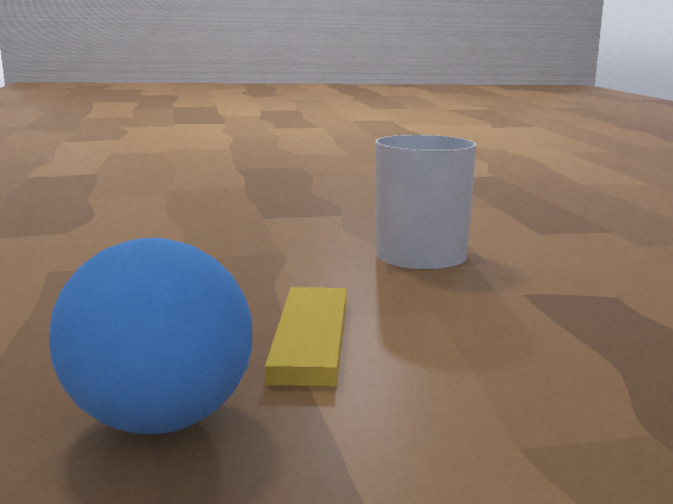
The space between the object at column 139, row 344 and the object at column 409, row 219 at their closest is 15.0 centimetres.
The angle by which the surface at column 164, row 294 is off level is 49 deg.
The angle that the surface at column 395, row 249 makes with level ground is 88 deg.
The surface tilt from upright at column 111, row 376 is 0 deg.
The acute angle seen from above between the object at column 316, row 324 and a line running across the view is 87 deg.
